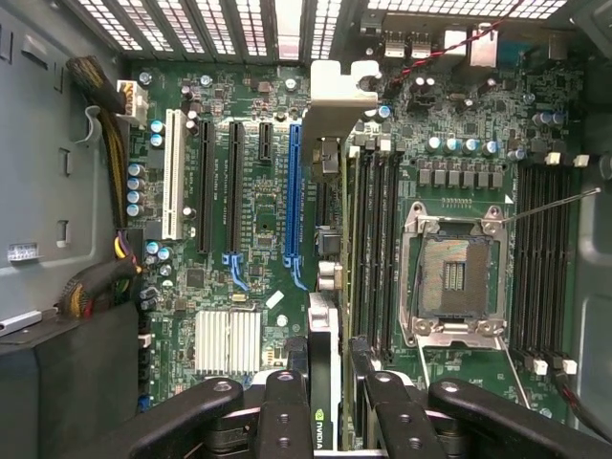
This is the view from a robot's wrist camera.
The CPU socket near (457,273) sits 0.268 m from the camera.
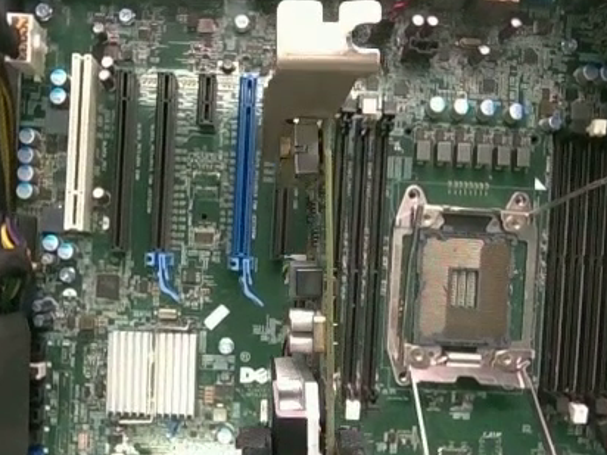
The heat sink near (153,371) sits 0.284 m from the camera.
